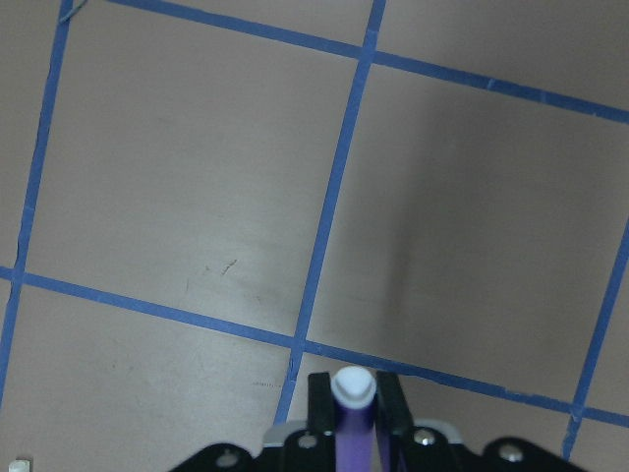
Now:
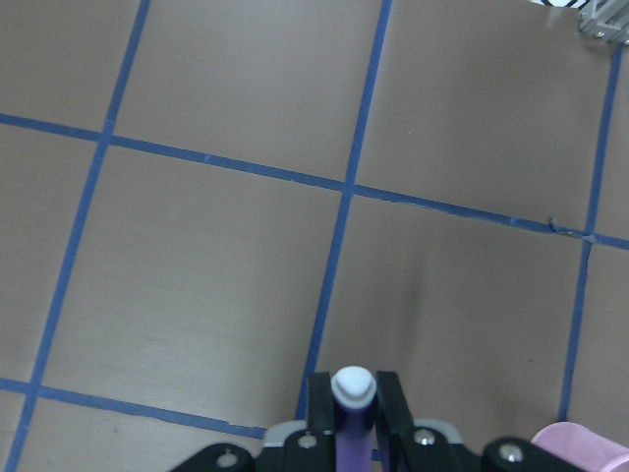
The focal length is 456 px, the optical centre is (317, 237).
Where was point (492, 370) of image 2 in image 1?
out of view
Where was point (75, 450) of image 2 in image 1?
hidden
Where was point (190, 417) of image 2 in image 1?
[461, 379]
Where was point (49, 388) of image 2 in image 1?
[311, 342]
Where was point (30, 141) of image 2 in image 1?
[278, 57]
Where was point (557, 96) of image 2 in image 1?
out of view
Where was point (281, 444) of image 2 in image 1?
on the gripper
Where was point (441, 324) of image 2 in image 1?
out of view
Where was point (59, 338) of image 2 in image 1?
[320, 291]
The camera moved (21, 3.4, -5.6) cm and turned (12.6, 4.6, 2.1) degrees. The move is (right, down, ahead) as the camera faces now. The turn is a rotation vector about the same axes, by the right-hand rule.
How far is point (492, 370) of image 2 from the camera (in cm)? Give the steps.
Same point in image 1: out of view, so can't triangulate
Estimated depth ≈ 43.0 cm
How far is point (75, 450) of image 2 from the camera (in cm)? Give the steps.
Same point in image 1: hidden, so can't triangulate
Estimated depth ≈ 40.0 cm
